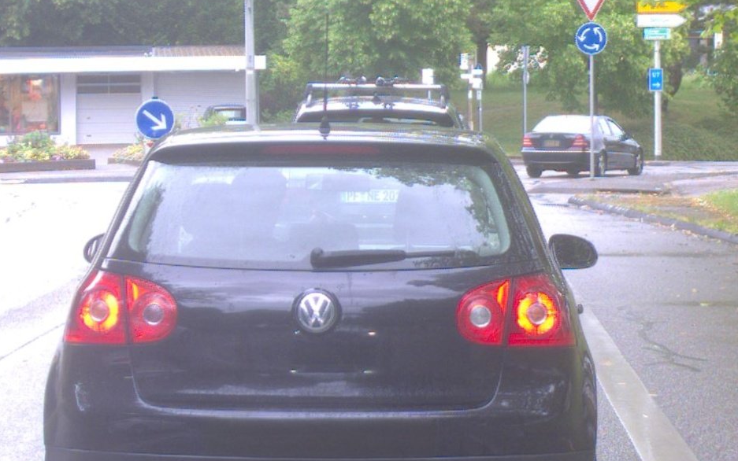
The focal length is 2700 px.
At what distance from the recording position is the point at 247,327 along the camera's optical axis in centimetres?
781

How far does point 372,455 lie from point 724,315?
13.0m

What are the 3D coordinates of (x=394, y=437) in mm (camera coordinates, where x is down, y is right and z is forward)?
(590, 74, 7761)

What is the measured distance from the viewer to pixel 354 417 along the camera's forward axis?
778 centimetres

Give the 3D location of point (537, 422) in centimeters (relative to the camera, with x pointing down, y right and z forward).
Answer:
(55, 49, 782)

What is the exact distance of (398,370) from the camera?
780 centimetres

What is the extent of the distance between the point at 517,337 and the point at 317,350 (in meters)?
0.58

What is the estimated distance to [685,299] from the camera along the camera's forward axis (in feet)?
72.9

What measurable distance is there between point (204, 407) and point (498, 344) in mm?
870

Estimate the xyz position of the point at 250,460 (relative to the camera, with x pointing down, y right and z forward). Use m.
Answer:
(0.65, -0.34, 7.73)

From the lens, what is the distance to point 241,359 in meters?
7.73

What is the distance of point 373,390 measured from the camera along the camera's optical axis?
7.74 metres

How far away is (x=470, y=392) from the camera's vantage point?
7802 millimetres

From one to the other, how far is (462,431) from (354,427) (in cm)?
32

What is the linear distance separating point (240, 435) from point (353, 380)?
0.36 meters

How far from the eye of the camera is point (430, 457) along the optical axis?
7.74m

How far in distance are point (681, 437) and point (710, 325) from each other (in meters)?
6.79

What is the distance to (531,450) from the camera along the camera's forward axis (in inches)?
304
